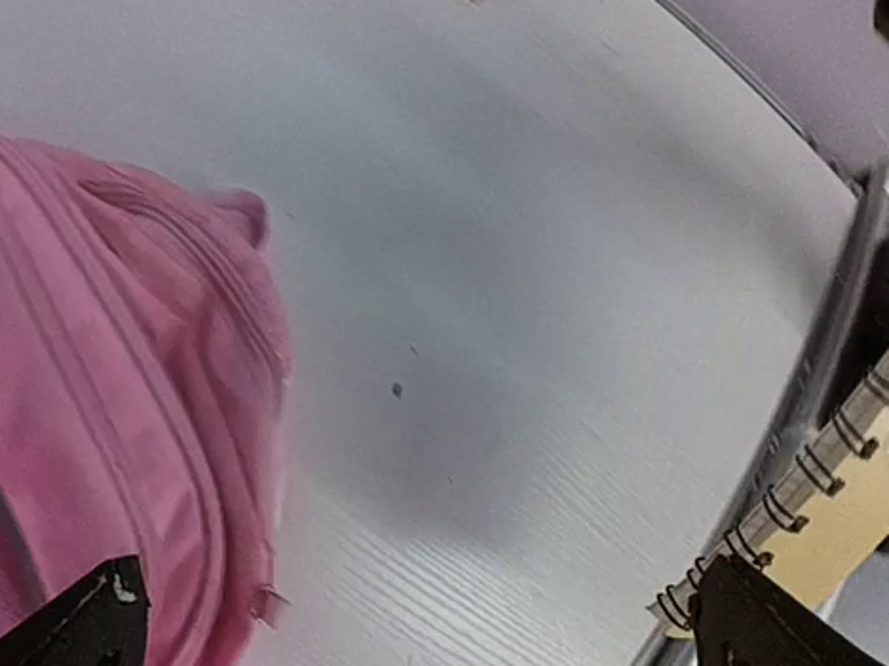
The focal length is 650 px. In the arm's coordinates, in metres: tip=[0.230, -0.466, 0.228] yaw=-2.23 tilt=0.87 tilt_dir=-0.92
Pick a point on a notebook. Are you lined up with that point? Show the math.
Notebook: at (850, 484)
Spot straight below the gripper: (291, 550)
Error right in the picture ≈ 0.109 m
Error up in the picture ≈ 0.015 m
Picture right, in the arm's axes = (cos(yaw), sin(yaw)) = (cos(-2.23), sin(-2.23)) = (-0.612, -0.790)
Picture up, in the arm's axes = (-sin(yaw), cos(yaw)) = (0.790, -0.612)
Move = error right × picture right + error up × picture up = 0.109 × (-0.612, -0.790) + 0.015 × (0.790, -0.612) = (-0.055, -0.095) m
Target = tip + move = (0.230, -0.466) + (-0.055, -0.095) = (0.175, -0.561) m
Length of the move = √((-0.055)² + (-0.095)²) = 0.110 m
Lined up (within 0.02 m)? 0.110 ≥ 0.02, so no
